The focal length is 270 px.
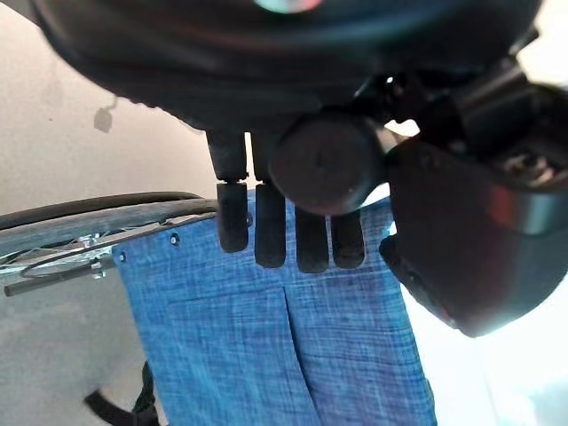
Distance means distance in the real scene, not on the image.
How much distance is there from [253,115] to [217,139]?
0.154 feet

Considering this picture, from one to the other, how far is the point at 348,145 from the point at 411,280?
4.9cm

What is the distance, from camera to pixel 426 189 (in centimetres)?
6.8

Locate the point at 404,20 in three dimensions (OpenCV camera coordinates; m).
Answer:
(0.017, -0.031, 0.042)

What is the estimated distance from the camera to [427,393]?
0.161m

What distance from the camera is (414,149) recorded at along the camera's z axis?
65mm

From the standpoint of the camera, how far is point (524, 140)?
0.189ft

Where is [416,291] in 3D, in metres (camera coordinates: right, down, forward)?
(0.038, 0.022, 0.085)

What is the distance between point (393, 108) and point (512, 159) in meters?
0.029

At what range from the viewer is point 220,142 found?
0.364ft

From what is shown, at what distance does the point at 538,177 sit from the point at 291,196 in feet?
0.175

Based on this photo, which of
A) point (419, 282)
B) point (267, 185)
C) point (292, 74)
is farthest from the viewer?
point (267, 185)

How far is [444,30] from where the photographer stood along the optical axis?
0.045 m

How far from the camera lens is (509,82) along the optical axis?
5.6cm

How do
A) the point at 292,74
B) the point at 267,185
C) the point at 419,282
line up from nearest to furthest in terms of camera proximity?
the point at 292,74, the point at 419,282, the point at 267,185

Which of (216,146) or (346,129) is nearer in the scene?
(346,129)

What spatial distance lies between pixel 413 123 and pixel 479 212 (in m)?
0.030

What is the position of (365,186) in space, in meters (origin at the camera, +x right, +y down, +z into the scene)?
(0.017, -0.009, 0.068)

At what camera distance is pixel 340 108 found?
66 millimetres

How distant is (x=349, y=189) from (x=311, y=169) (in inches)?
0.42

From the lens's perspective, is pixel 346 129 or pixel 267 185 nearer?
pixel 346 129

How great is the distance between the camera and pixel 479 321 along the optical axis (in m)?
0.069

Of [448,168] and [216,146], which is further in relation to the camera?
[216,146]
